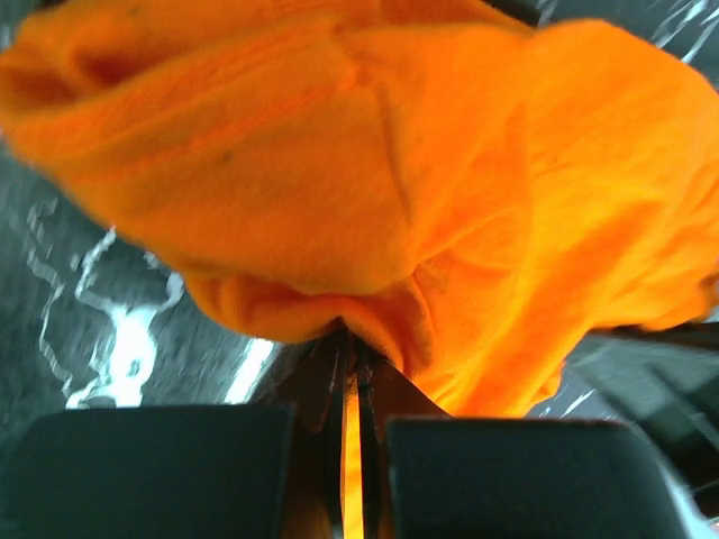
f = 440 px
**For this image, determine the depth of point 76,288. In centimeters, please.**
Approximately 10.2 cm

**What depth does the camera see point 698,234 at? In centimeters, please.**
Approximately 14.4 cm

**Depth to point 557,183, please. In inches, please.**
Approximately 4.7 in

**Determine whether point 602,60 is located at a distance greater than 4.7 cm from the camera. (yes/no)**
Yes

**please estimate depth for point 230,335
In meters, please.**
Approximately 0.133 m

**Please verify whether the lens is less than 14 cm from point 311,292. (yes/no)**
Yes

